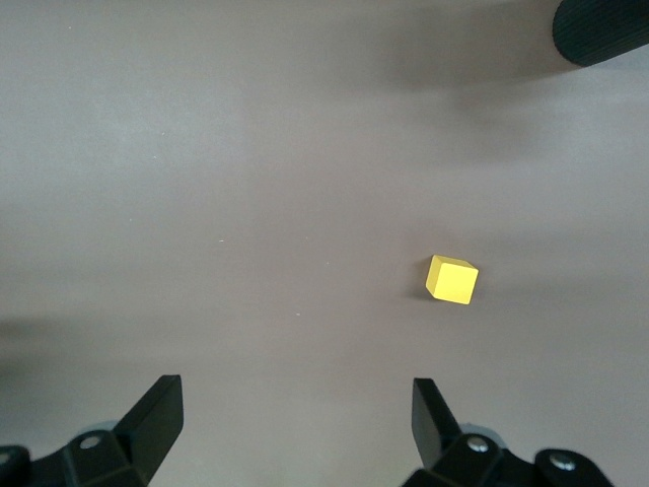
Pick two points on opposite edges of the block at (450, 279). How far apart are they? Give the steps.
Real size ~ 6.4 cm
Edges: (427, 273), (474, 286)
Apparent size = sqrt((474 - 427)**2 + (286 - 273)**2) = 49 px
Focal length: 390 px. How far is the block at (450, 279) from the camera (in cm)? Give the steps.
Depth = focal length * real size / apparent size = 390 * 6.4 / 49 = 50.9 cm
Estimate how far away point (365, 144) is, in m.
0.528
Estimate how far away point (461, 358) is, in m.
0.590
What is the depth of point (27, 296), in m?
0.583
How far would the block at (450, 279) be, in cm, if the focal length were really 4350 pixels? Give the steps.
Depth = focal length * real size / apparent size = 4350 * 6.4 / 49 = 568.2 cm
